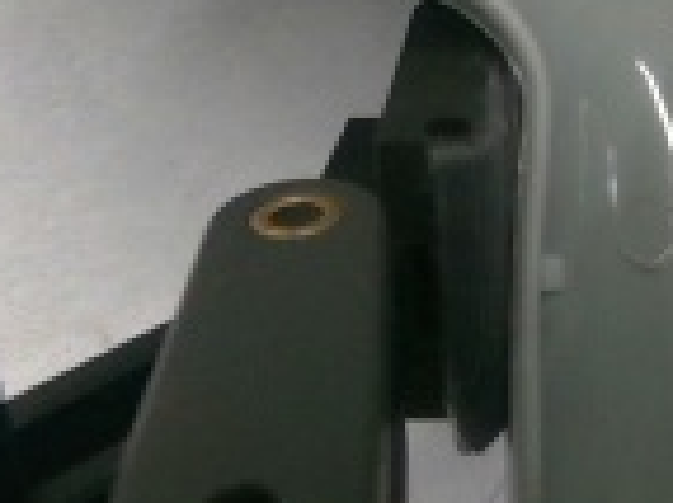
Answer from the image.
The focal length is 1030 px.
**Question:** Which is closer: point (x=228, y=44), point (x=581, y=477)?
**Answer:** Between point (x=228, y=44) and point (x=581, y=477), the one closer to the camera is point (x=581, y=477).

**Question:** Determine the additional camera distance of point (x=204, y=44) over point (x=435, y=199).
**Answer:** Measured from the camera, point (x=204, y=44) sits behind point (x=435, y=199) by 5.9 cm.

**Question:** Checking: how far is point (x=562, y=373) from my camera right now?
**Answer:** The camera's distance to point (x=562, y=373) comes out to 8.6 cm.

